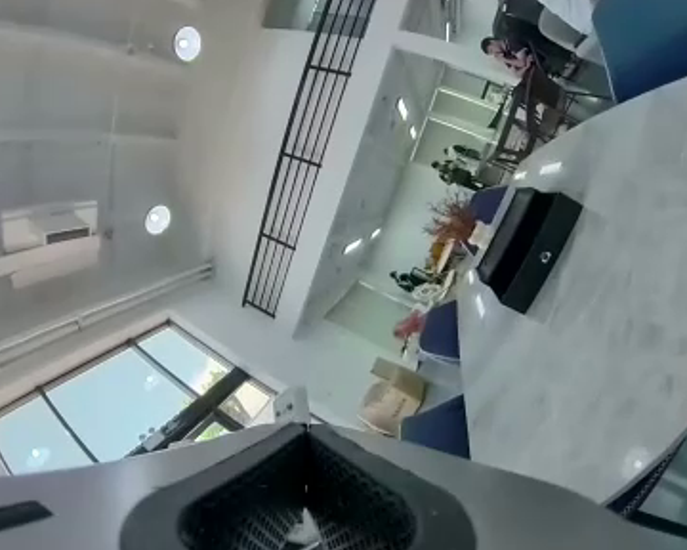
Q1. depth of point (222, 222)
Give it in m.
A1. Depth: 4.91 m.

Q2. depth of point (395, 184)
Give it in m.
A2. Depth: 5.72 m.

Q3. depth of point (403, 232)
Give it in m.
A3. Depth: 5.75 m.

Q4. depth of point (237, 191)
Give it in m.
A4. Depth: 4.67 m.

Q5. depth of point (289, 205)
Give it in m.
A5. Depth: 4.56 m.

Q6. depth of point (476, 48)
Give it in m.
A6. Depth: 3.17 m.

